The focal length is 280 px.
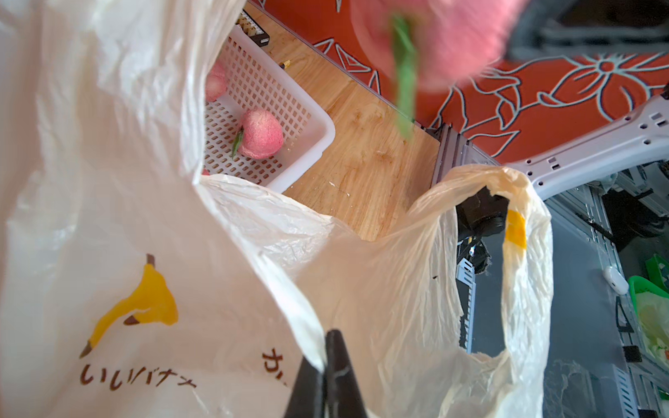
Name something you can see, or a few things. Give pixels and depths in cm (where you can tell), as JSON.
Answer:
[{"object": "white basket", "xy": [306, 118], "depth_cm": 40.2}, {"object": "held peach", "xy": [448, 2]}]

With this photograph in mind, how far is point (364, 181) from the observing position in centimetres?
51.7

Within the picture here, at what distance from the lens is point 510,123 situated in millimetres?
669

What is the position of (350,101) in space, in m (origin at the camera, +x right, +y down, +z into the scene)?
(0.036, -0.227, 0.606)

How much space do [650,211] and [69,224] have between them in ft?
5.396

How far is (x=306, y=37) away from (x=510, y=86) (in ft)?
1.648

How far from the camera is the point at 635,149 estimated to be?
1.142ft

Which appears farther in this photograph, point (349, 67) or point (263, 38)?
point (349, 67)

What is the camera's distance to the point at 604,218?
2.796 ft

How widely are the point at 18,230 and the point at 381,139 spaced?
559 millimetres

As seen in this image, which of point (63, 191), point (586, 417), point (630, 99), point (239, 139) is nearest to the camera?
point (63, 191)

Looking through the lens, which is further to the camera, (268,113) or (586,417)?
(586,417)

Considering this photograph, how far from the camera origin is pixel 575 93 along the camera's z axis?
576 mm

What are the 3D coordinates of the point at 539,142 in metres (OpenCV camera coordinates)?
(0.490, -0.151, 0.672)

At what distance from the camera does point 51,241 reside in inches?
3.84

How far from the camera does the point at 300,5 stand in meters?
0.654

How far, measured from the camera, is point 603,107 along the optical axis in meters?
0.573

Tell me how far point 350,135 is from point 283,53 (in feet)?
0.758
